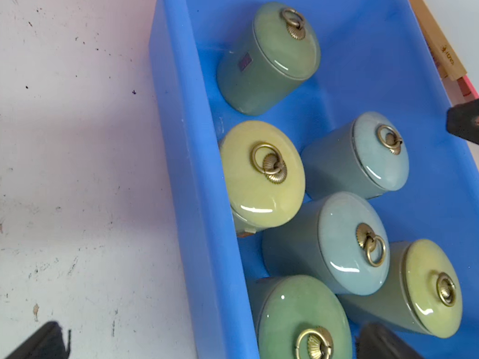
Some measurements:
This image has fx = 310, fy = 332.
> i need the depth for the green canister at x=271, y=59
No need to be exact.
about 28 centimeters
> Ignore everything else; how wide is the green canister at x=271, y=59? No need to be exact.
about 7 centimeters
